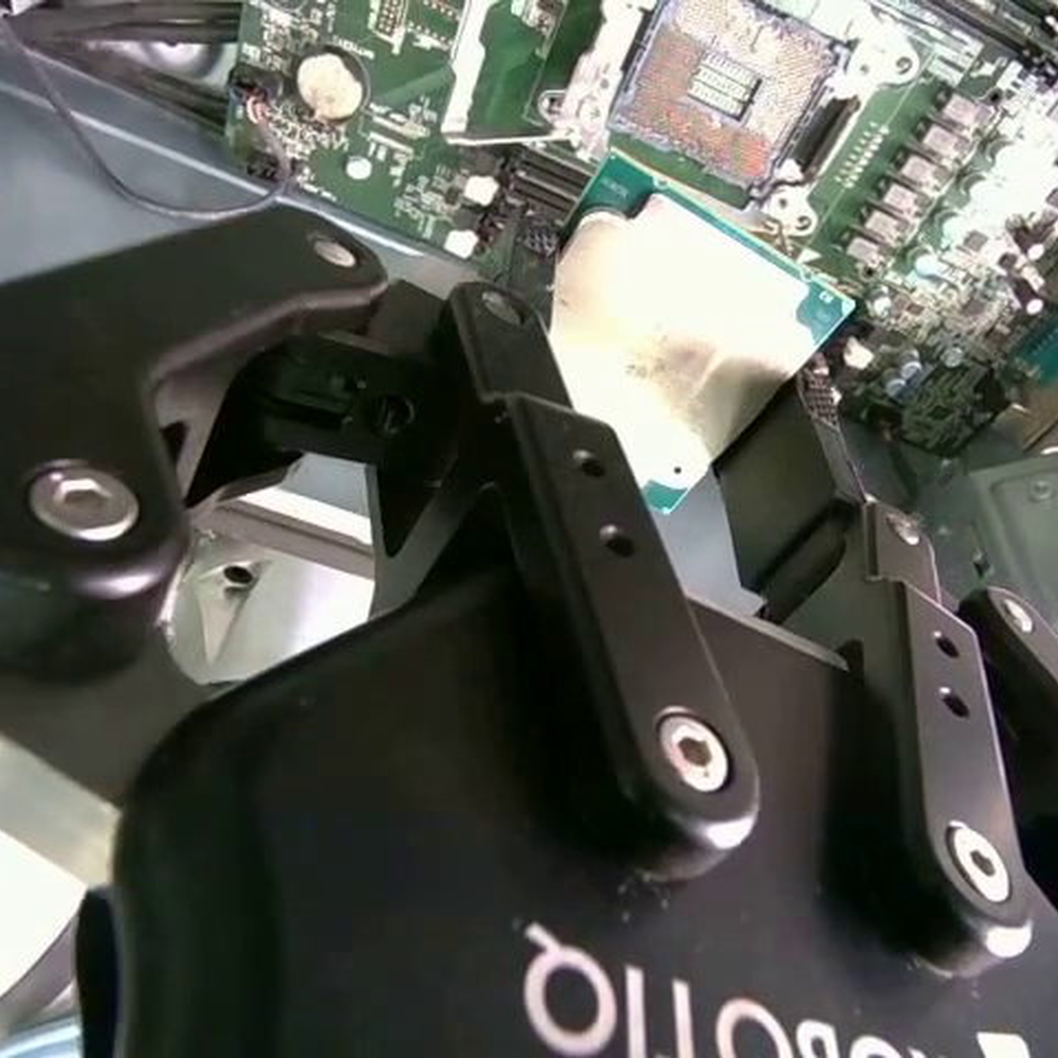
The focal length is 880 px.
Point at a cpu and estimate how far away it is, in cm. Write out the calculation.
Position in the image: (686, 331)
Opposite edges: (570, 240), (759, 410)
Apparent size = sqrt((759 - 570)**2 + (410 - 240)**2) = 254 px
Real size ~ 4.4 cm
Depth = focal length * real size / apparent size = 880 * 4.4 / 254 = 15.2 cm
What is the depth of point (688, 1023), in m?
0.061
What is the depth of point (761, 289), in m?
0.150
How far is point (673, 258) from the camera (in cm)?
14.9
